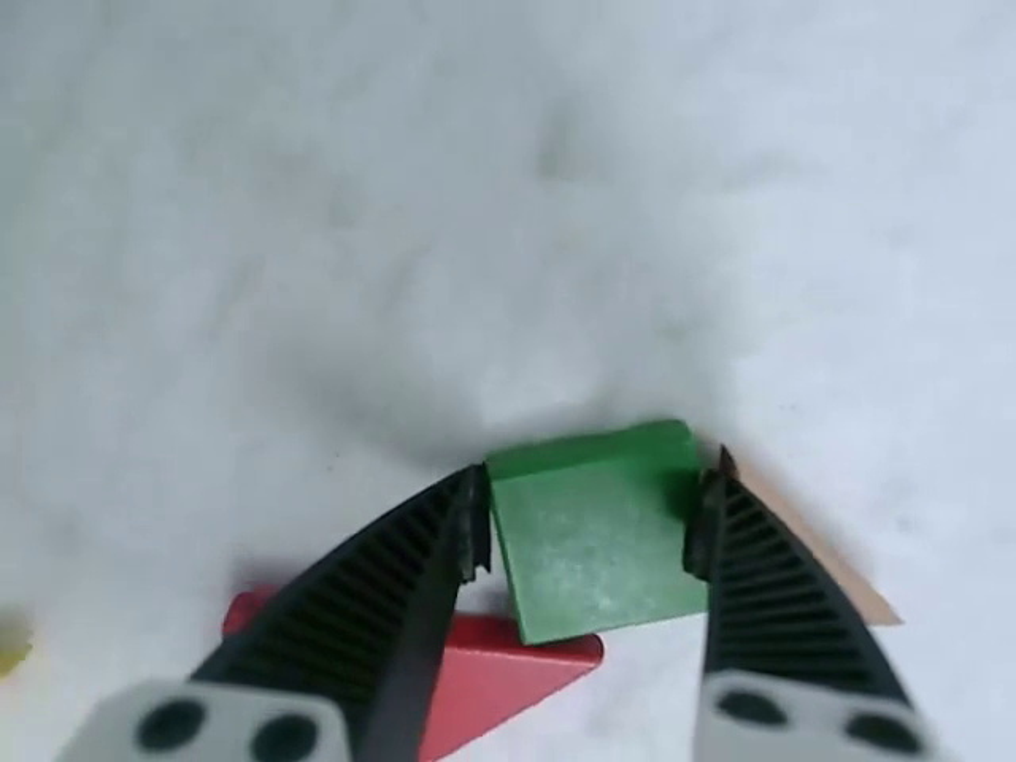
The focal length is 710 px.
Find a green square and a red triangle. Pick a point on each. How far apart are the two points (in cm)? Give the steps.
Green square: pixel (597, 548), depth ≈ 11.7 cm
Red triangle: pixel (494, 664), depth ≈ 12.3 cm
Offset across the image ≈ 2.7 cm
Depth offset = 12.3 - 11.7 = 0.6 cm
Distance = √(offset across the image² + depth offset²) = √(2.7² + 0.6²) = 2.8 cm
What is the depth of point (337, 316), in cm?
10.9
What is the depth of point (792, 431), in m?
0.118
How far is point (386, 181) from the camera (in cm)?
10.2
